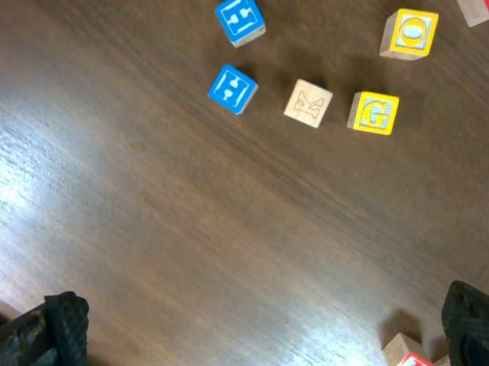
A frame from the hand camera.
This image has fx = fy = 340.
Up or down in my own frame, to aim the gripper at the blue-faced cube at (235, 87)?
up
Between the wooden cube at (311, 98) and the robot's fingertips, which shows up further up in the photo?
the wooden cube at (311, 98)
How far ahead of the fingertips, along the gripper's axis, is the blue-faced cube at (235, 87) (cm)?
21.6 cm
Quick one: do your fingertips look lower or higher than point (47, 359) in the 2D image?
higher
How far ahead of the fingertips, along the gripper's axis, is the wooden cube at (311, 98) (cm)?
20.9 cm
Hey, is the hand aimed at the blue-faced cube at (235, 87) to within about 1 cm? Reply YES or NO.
NO
